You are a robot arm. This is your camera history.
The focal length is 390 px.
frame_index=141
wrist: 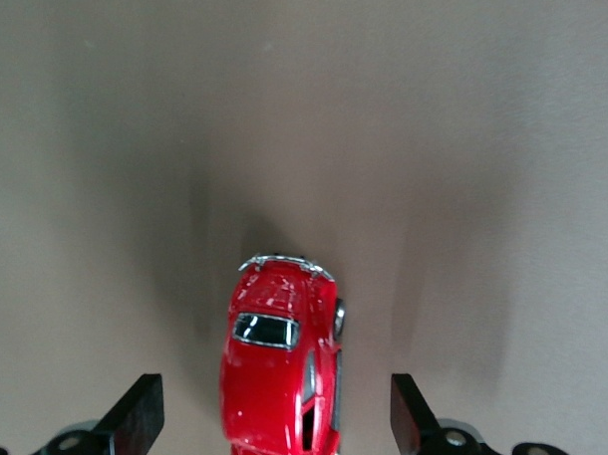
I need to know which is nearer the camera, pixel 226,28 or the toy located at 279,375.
toy located at 279,375
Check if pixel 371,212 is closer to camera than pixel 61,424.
yes
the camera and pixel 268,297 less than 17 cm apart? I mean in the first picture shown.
yes
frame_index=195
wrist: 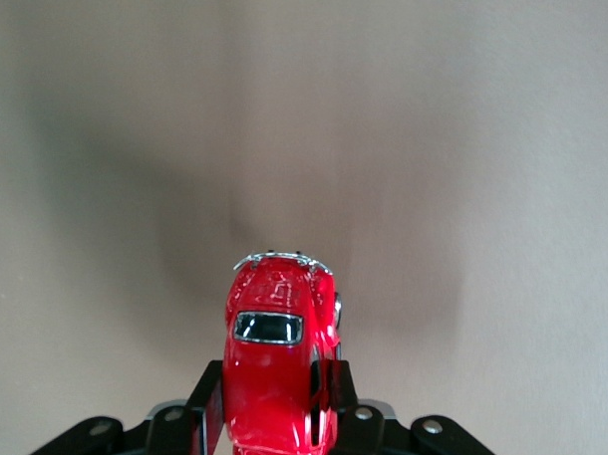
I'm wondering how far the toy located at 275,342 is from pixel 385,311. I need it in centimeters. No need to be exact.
7
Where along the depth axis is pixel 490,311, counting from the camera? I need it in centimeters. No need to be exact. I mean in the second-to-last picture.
14
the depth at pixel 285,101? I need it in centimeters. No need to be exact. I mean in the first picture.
15
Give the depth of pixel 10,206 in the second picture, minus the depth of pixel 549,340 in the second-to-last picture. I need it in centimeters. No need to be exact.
8
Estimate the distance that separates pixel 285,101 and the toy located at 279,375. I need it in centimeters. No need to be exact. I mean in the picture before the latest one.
10
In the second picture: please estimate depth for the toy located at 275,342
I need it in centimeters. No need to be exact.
13
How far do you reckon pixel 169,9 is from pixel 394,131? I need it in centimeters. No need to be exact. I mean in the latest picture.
11
